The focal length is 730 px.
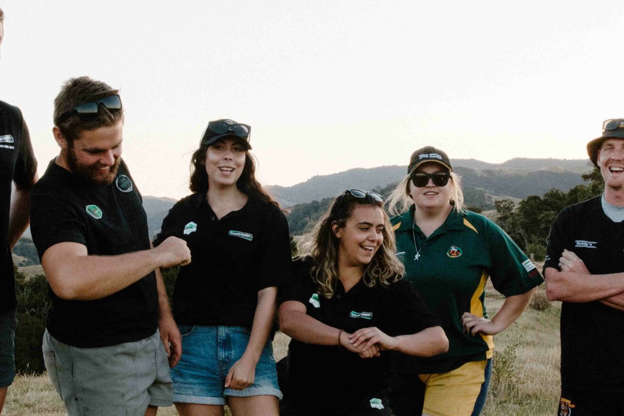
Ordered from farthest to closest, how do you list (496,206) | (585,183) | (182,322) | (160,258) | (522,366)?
1. (496,206)
2. (585,183)
3. (522,366)
4. (182,322)
5. (160,258)

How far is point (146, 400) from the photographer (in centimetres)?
343

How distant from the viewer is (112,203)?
135 inches

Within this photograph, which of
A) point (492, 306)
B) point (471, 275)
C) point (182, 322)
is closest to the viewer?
point (182, 322)

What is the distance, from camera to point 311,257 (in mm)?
4060

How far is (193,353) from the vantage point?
3.66m

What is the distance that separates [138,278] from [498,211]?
59.0 meters

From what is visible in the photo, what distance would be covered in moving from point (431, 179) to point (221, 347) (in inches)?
68.5

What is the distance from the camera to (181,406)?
3.67 m

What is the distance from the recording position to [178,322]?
3744 millimetres

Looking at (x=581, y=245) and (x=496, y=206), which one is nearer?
(x=581, y=245)

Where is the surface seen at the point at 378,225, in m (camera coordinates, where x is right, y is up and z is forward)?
(0.35, -0.09, 3.90)

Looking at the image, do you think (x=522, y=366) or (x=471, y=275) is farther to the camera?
(x=522, y=366)

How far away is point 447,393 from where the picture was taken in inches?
164

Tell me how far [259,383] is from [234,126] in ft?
4.38

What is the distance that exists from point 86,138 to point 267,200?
3.47 feet

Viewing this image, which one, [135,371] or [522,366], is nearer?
[135,371]

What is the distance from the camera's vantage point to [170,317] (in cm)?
366

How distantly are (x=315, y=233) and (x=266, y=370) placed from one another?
829 millimetres

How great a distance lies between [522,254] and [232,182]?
2.02 metres

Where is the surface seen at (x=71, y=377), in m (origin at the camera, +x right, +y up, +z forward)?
(-1.08, -0.77, 3.28)

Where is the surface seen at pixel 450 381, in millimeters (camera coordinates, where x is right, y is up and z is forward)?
(810, -1013, 4213)

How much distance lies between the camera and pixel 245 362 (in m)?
3.55
